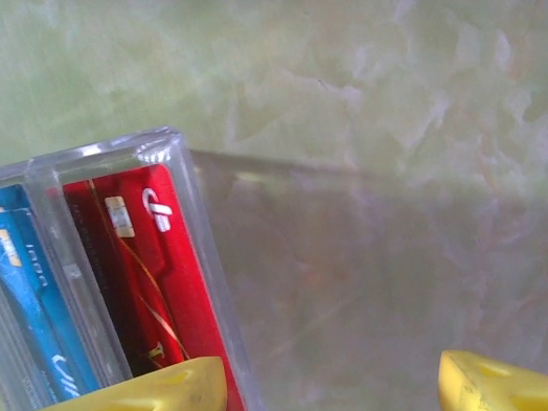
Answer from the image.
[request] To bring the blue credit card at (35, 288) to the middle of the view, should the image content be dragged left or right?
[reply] Right
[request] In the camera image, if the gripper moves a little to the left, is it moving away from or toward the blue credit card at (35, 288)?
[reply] Toward
